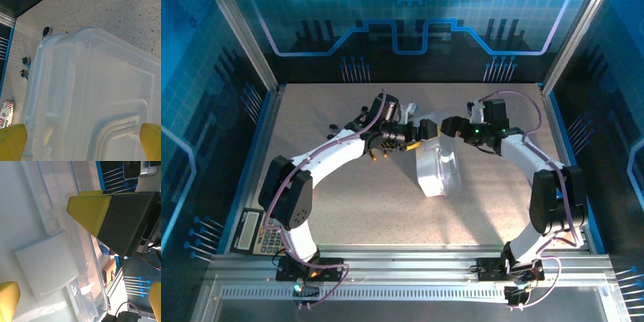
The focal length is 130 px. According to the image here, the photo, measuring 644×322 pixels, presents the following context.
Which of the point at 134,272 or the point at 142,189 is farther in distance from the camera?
the point at 134,272

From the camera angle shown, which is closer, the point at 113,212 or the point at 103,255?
the point at 113,212

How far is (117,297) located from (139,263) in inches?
7.89

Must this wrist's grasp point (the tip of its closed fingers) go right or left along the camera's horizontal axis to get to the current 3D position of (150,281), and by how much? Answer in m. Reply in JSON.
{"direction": "right", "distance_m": 0.351}

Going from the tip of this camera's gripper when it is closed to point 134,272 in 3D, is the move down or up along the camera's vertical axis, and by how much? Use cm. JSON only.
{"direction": "down", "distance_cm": 13.1}

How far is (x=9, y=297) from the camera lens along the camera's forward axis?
0.272 ft

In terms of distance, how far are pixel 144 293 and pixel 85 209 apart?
0.74 m

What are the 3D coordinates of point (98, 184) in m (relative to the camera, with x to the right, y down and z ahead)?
(0.077, -0.241, 0.543)

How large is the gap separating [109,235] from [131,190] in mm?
533

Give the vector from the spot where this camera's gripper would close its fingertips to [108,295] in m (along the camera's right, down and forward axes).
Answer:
(0.121, 0.201, 0.477)

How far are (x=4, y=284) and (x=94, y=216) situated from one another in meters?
0.08

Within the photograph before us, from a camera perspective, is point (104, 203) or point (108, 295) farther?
point (108, 295)

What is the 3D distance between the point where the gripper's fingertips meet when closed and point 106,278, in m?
0.46

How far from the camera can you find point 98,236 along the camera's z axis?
11.1 centimetres

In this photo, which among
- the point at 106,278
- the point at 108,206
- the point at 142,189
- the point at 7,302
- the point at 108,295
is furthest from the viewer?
the point at 108,295

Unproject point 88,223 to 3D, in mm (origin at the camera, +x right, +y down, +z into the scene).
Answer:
(7, -15, 113)

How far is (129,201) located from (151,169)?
7.9 cm

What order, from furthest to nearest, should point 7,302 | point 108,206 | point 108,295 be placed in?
point 108,295
point 108,206
point 7,302

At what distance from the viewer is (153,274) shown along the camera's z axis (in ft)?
2.06

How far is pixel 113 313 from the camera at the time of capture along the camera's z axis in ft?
1.98

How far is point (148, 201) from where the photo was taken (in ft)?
0.31

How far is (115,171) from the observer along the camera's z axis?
563 millimetres

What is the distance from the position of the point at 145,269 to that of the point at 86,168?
53.6 centimetres

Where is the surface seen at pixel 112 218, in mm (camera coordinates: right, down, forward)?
(26, -19, 104)

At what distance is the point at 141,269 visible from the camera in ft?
2.14

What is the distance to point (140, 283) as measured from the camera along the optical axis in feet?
2.23

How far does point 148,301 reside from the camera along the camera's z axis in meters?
0.70
